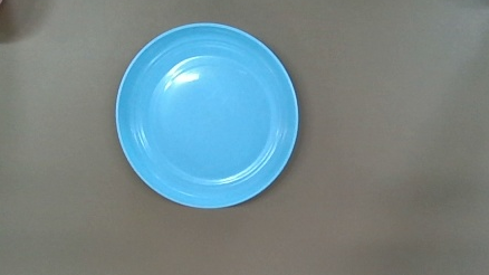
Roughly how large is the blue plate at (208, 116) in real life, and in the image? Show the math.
Actual span: about 20.1 cm
Edge pixels: (207, 24), (207, 208)
Span in the image = 208 - 24 = 184 px
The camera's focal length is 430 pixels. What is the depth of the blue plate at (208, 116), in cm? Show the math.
Depth = focal length * actual span / span in the image = 430 * 20.1 / 184 = 47.0 cm
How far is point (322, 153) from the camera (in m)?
0.493
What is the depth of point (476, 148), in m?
0.480
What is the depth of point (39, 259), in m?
0.541
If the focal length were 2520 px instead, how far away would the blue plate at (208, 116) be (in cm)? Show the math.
Depth = focal length * actual span / span in the image = 2520 * 20.1 / 184 = 275.3 cm
